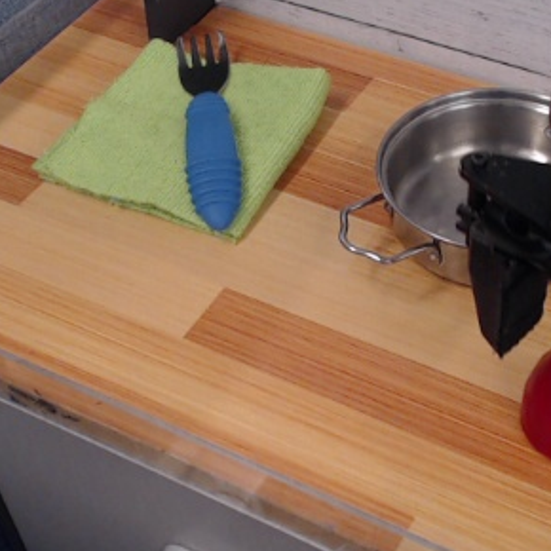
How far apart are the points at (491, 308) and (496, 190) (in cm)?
4.5
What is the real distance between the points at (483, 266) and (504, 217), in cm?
1.8
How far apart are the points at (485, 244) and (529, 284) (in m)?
0.03
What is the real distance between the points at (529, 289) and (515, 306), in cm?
0.8
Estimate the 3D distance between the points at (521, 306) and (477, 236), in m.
0.04
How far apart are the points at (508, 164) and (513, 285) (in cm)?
4.0
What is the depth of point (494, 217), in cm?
36.4
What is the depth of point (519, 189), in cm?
35.4
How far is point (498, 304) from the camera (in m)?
0.37
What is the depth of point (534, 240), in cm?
36.4
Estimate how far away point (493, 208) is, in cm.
36.4
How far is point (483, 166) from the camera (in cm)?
36.2
